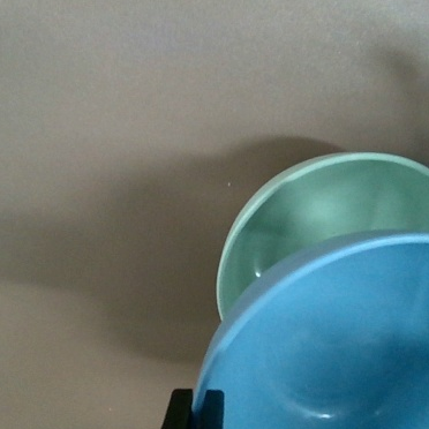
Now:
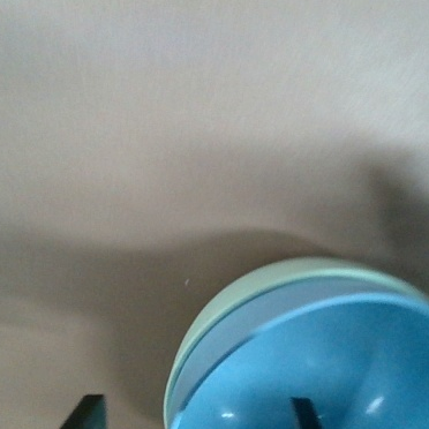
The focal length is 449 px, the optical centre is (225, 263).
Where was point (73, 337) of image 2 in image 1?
[122, 239]
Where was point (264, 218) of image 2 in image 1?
[290, 112]
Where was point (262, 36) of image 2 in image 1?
out of view
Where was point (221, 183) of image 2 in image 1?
[250, 80]
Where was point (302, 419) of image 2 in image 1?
on the gripper
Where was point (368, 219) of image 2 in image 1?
[387, 108]
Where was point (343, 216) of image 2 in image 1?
[363, 106]
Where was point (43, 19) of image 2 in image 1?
out of view
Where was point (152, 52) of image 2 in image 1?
out of view
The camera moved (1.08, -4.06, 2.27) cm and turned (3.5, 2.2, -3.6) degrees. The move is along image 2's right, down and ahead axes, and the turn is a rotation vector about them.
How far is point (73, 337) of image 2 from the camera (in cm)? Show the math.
In image 1: (122, 239)
Lens distortion: small
With the camera's turn undone = (122, 239) rotated by (-3.5, -2.2, 3.6) degrees = (105, 259)
Disparity in y = 259 - 337 = -78 px
Pixels from centre = 259 - 263 = -4 px
Depth = (focal length * move down - pixels from centre * move ahead) / disparity = (449 * (-4.06) - (-4) * 2.27) / (-78) = (-1822.94 - (-9.08)) / (-78) = -1813.86 / (-78) = 23.3 cm
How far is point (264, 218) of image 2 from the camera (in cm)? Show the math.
In image 1: (290, 112)
Lens distortion: small
With the camera's turn undone = (290, 112) rotated by (-3.5, -2.2, 3.6) degrees = (280, 146)
Disparity in y = 146 - 218 = -72 px
Pixels from centre = 146 - 263 = -117 px
Depth = (focal length * move down - pixels from centre * move ahead) / disparity = (449 * (-4.06) - (-117) * 2.27) / (-72) = (-1822.94 - (-265.59)) / (-72) = -1557.35 / (-72) = 21.6 cm
